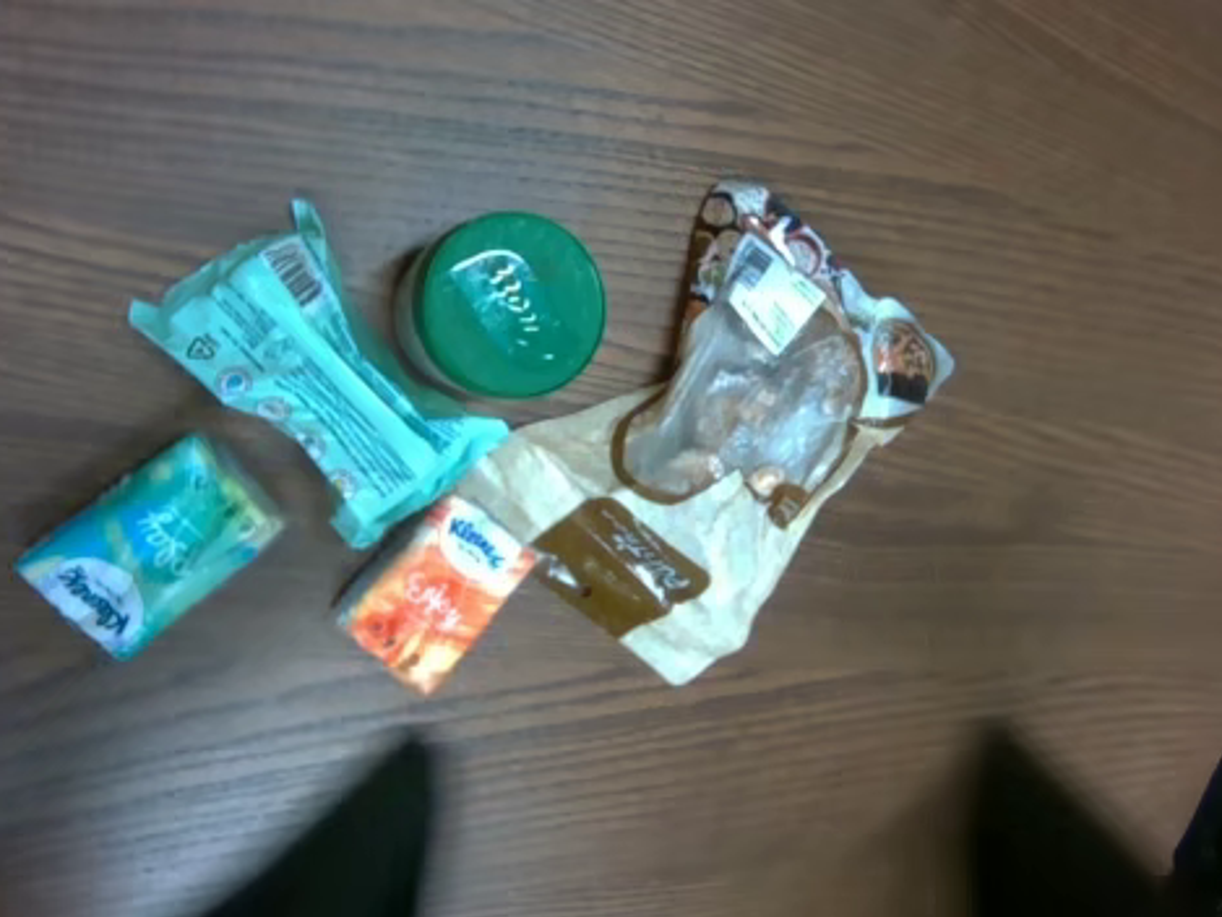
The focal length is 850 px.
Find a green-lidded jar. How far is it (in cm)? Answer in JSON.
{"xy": [504, 287], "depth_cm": 29.3}
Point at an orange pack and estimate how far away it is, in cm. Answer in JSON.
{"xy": [423, 603], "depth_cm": 35.1}
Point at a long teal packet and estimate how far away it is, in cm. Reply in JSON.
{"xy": [254, 324], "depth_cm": 31.5}
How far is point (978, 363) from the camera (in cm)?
49.2
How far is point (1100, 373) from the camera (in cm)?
53.4
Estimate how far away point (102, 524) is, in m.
0.302
